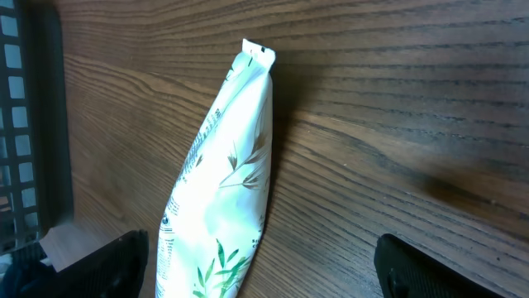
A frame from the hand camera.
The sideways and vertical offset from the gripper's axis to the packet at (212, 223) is 27 mm left and 27 mm down.
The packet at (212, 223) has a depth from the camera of 146 mm.
